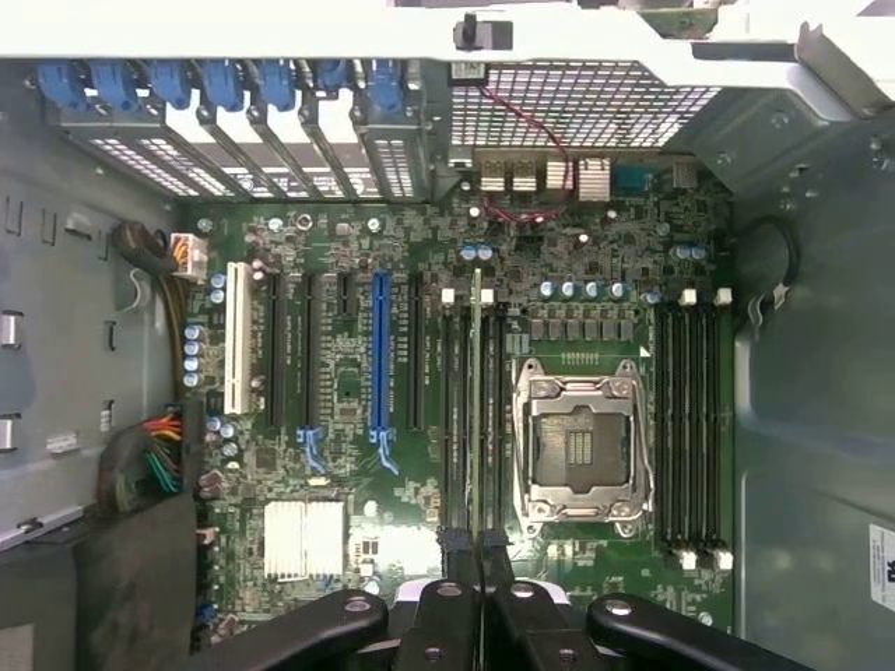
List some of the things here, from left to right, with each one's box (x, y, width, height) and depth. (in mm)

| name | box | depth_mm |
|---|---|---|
| blue plastic clip | [38, 60, 53, 52] | 203 |
| blue plastic clip | [90, 60, 50, 52] | 204 |
| blue plastic clip | [148, 60, 44, 50] | 203 |
| green motherboard | [185, 166, 549, 470] | 322 |
| blue plastic clip | [201, 60, 44, 52] | 203 |
| white expansion slot | [224, 263, 28, 152] | 311 |
| blue plastic clip | [256, 60, 40, 52] | 203 |
| black RAM slot | [264, 273, 24, 156] | 317 |
| blue plastic clip | [296, 428, 30, 46] | 308 |
| black RAM slot | [298, 274, 22, 154] | 319 |
| blue plastic clip | [317, 60, 31, 34] | 206 |
| black RAM slot | [336, 273, 21, 46] | 321 |
| blue plastic clip | [368, 60, 36, 55] | 205 |
| blue expansion slot | [369, 271, 30, 204] | 312 |
| black RAM slot | [407, 273, 18, 158] | 320 |
| black RAM slot | [441, 313, 20, 214] | 319 |
| red wire | [480, 87, 92, 137] | 246 |
| black RAM slot | [491, 310, 15, 220] | 321 |
| black RAM slot | [654, 306, 20, 243] | 318 |
| black RAM slot | [706, 309, 16, 236] | 320 |

